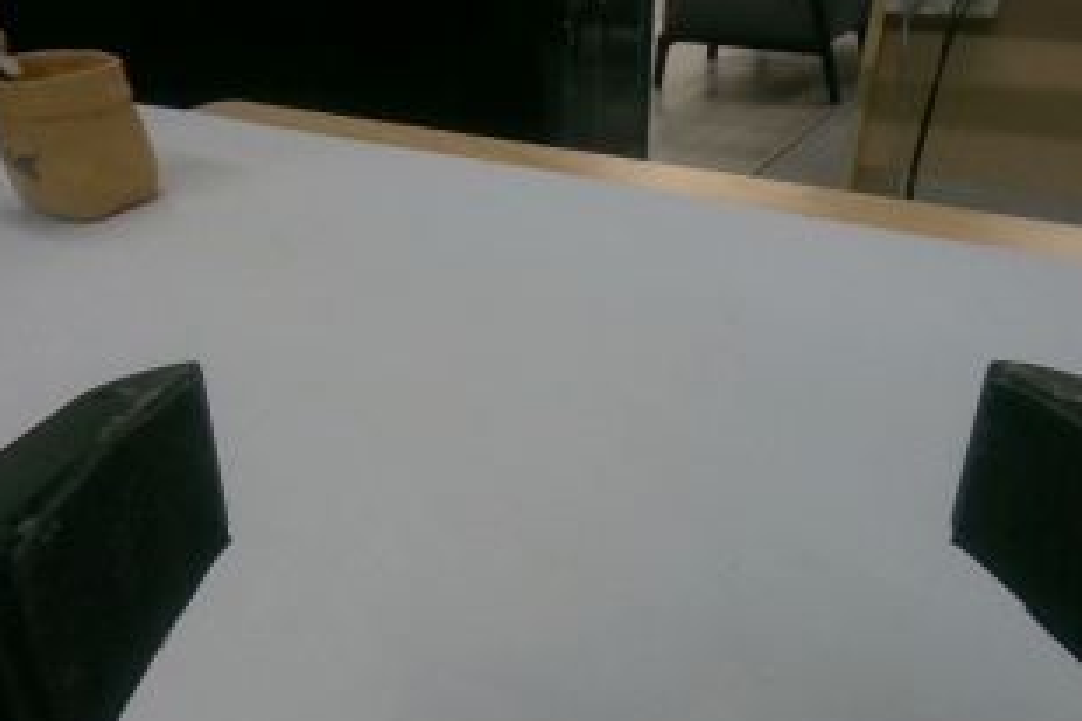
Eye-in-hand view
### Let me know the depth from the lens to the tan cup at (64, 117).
39.9 cm from the camera.

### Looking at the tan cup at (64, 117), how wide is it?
roughly 7.3 cm

